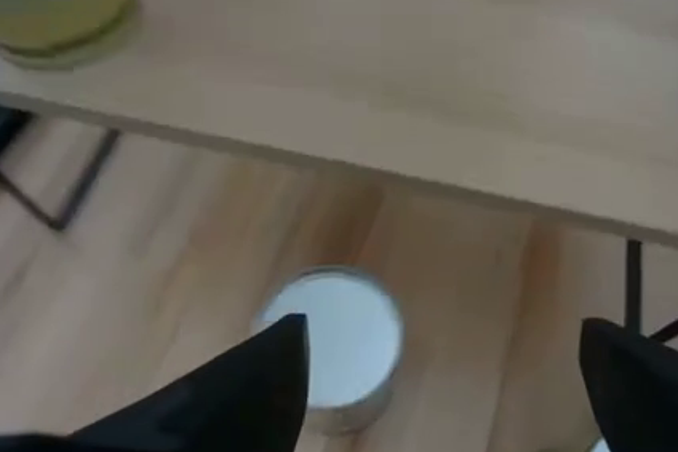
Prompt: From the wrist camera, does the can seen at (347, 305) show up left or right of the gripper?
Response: Left.

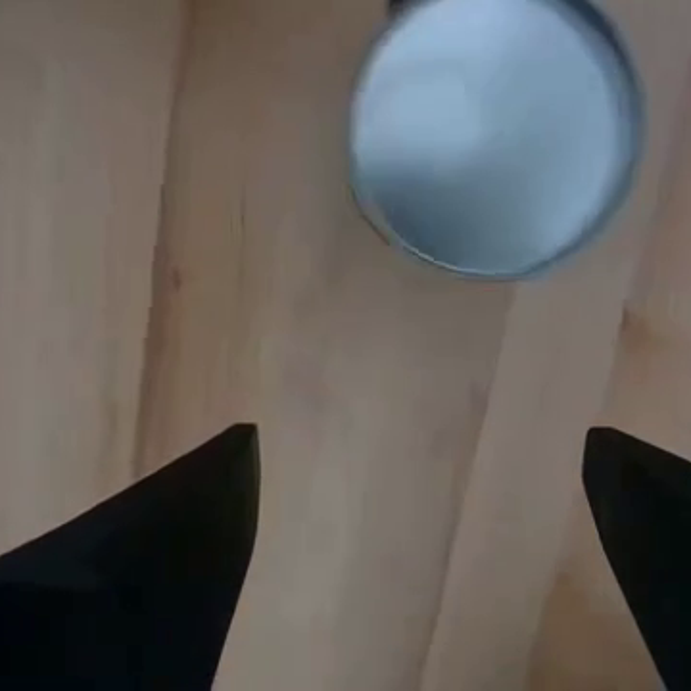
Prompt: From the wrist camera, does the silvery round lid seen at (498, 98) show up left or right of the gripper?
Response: Right.

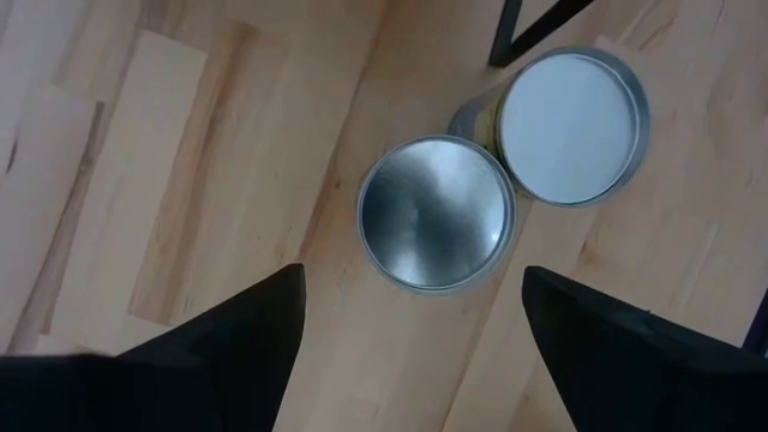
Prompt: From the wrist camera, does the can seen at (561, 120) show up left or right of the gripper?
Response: Right.

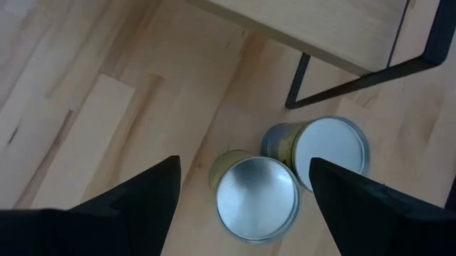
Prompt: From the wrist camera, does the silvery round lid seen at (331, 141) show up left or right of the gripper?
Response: Right.

